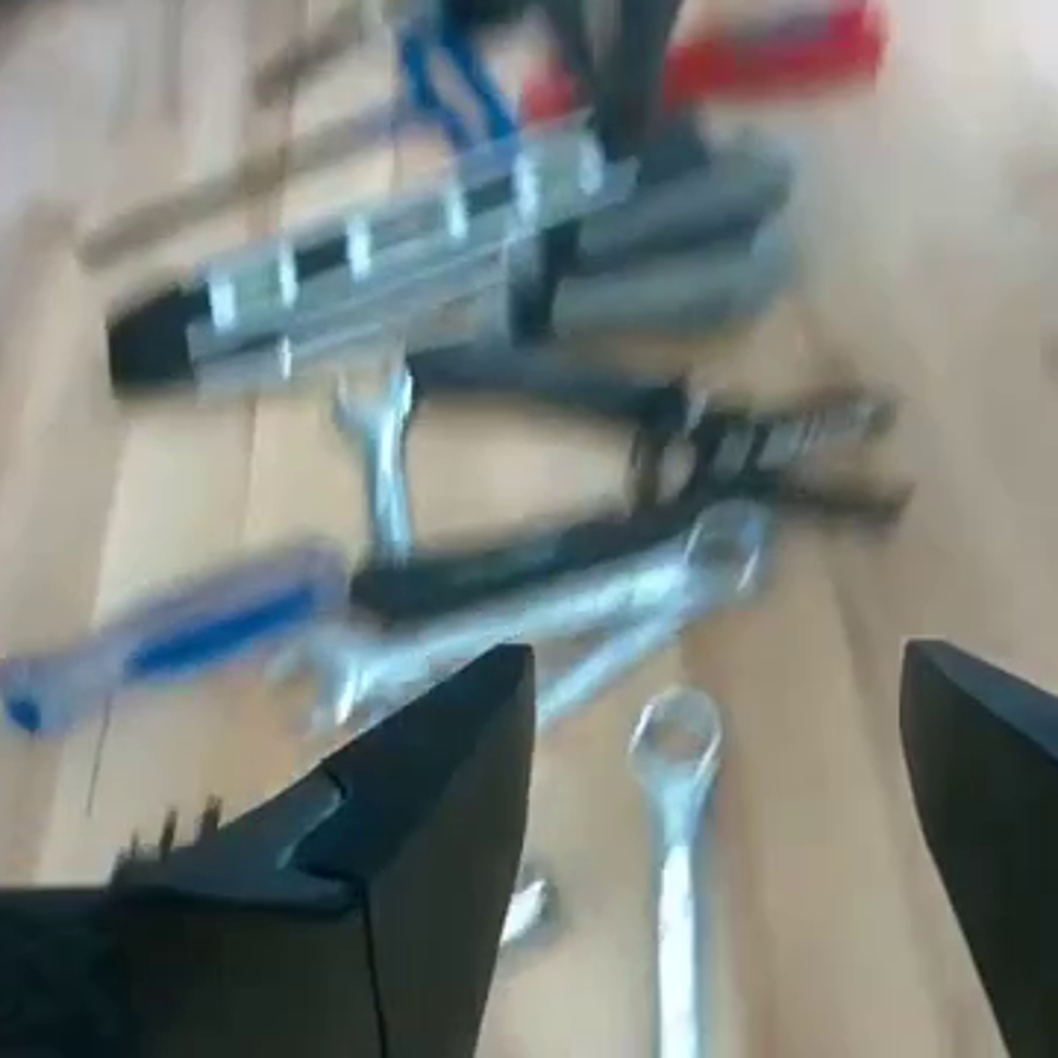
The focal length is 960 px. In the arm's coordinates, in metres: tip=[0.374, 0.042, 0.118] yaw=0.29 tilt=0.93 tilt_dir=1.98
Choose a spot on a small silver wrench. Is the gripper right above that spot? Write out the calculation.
Small silver wrench: at (680, 724)
Where the gripper would land: (799, 908)
Offset right in the picture: about -0.027 m
Offset up in the picture: about 0.045 m
Picture right, in the arm's axes = (cos(yaw), sin(yaw)) = (cos(0.29), sin(0.29)) = (0.958, 0.286)
Picture up, in the arm's axes = (-sin(yaw), cos(yaw)) = (-0.286, 0.958)
Move = offset right * picture right + offset up * picture up = -0.027 * (0.958, 0.286) + 0.045 * (-0.286, 0.958) = (-0.039, 0.035) m
Target = tip + move = (0.374, 0.042) + (-0.039, 0.035) = (0.335, 0.077) m
Length of the move = sqrt((-0.039)^2 + 0.035^2) = 0.052 m
Lined up (within 0.02 m)? 0.052 >= 0.02, so no
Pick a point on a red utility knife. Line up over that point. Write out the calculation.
Red utility knife: at (777, 57)
Where the gripper would land: (799, 908)
Offset right in the picture: about 0.017 m (measured parallel to the ground, though from here the point appears left of the landing spot)
Offset up in the picture: about 0.304 m
Picture right, in the arm's axes = (cos(yaw), sin(yaw)) = (cos(0.29), sin(0.29)) = (0.958, 0.286)
Picture up, in the arm's axes = (-sin(yaw), cos(yaw)) = (-0.286, 0.958)
Move = offset right * picture right + offset up * picture up = 0.017 * (0.958, 0.286) + 0.304 * (-0.286, 0.958) = (-0.071, 0.296) m
Target = tip + move = (0.374, 0.042) + (-0.071, 0.296) = (0.303, 0.338) m
Length of the move = sqrt((-0.071)^2 + 0.296^2) = 0.304 m
Lined up before the move (within 0.02 m)? 0.304 >= 0.02, so no
